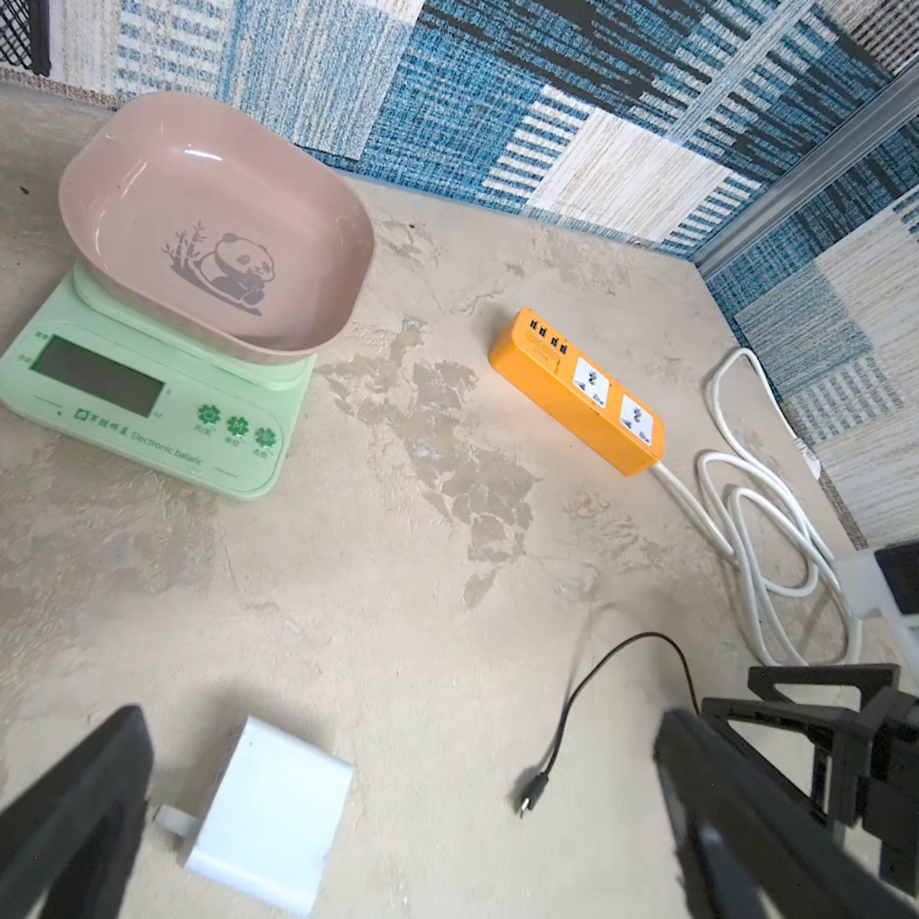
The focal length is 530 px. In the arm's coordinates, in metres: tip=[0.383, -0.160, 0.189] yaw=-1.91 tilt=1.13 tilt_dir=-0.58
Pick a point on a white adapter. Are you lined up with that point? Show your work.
White adapter: at (268, 813)
Where the gripper would land if it went straight down: (237, 782)
Gap right in the picture ≈ 0.014 m
Gap up in the picture ≈ -0.009 m
Picture right, in the arm's axes = (cos(yaw), sin(yaw)) = (cos(-1.91), sin(-1.91)) = (-0.333, -0.943)
Picture up, in the arm's axes = (-sin(yaw), cos(yaw)) = (0.943, -0.333)
Move = gap right × picture right + gap up × picture up = 0.014 × (-0.333, -0.943) + (-0.009) × (0.943, -0.333) = (-0.013, -0.010) m
New position = tip + move = (0.383, -0.160) + (-0.013, -0.010) = (0.370, -0.170) m
Distance to move = √((-0.013)² + (-0.010)²) = 0.016 m
Lined up (within 0.02 m)? 0.016 < 0.02, so yes
